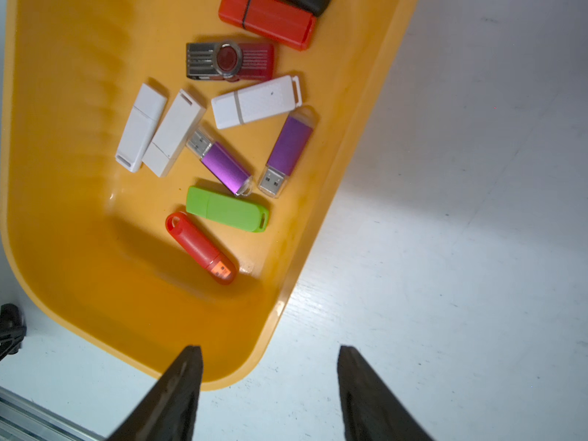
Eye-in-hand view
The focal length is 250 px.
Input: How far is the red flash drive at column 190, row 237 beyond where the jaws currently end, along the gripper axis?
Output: Still 9.2 cm.
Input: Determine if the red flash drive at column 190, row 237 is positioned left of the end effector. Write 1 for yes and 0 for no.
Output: 1
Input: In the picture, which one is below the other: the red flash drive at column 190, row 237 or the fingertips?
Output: The fingertips appear below the red flash drive at column 190, row 237 in the picture.
